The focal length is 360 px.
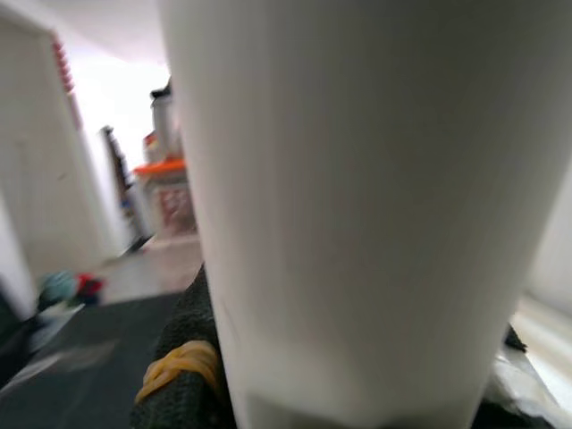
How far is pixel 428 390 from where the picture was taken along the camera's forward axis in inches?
2.47

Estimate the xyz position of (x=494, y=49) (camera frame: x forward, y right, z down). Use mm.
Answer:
(42, 24, -19)

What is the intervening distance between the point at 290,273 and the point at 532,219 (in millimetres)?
37

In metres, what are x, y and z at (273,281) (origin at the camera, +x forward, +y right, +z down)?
(0.056, -0.002, 0.011)

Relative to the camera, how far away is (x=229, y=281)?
2.44 inches

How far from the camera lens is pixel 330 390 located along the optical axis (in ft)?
0.206

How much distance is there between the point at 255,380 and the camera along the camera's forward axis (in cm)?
6.8

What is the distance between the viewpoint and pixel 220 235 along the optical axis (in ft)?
0.193

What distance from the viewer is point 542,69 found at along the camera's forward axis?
4.4 centimetres

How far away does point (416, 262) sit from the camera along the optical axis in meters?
0.051

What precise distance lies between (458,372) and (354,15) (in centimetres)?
5.9

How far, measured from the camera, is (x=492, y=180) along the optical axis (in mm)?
48

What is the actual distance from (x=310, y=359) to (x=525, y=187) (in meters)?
0.042

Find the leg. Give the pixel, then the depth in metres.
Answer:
[358,206], 0.049 metres
